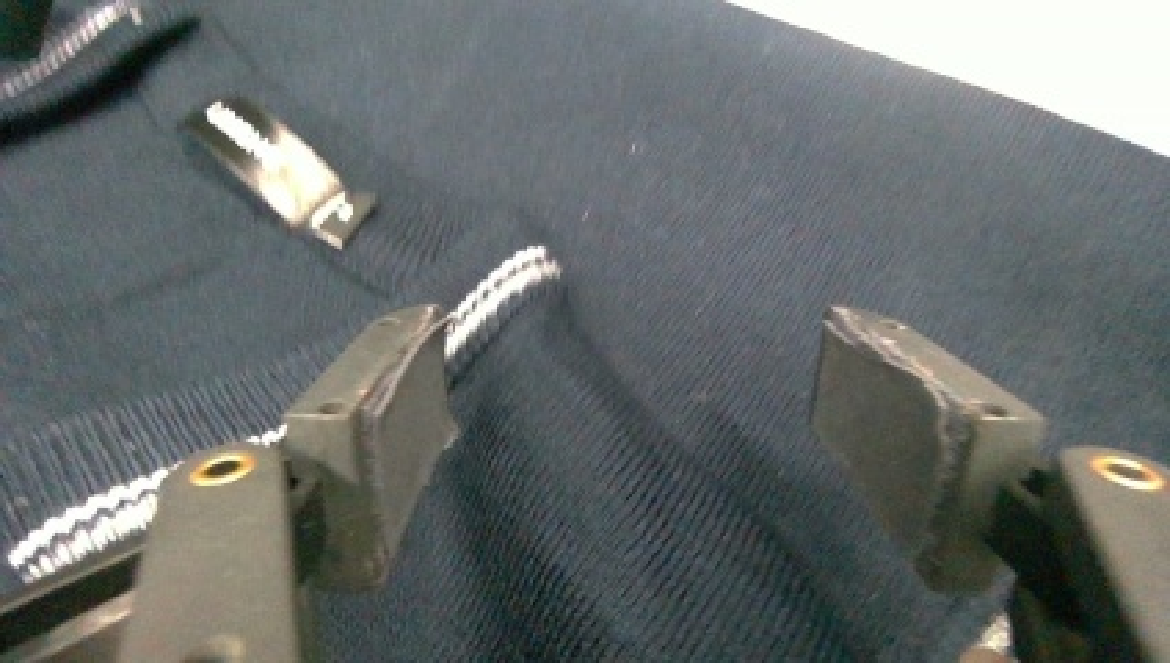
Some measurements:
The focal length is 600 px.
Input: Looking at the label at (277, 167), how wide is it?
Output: About 1.7 cm, judging by the image.
